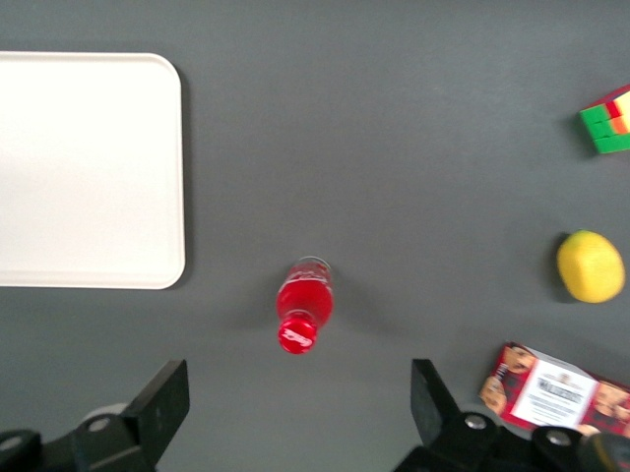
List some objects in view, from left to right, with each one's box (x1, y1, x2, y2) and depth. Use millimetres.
1. white tray: [0, 52, 185, 289], 435 mm
2. red bottle: [277, 257, 334, 354], 313 mm
3. red cookie box: [479, 342, 630, 438], 414 mm
4. yellow lemon: [557, 230, 625, 303], 393 mm
5. rubik's cube: [580, 85, 630, 153], 390 mm

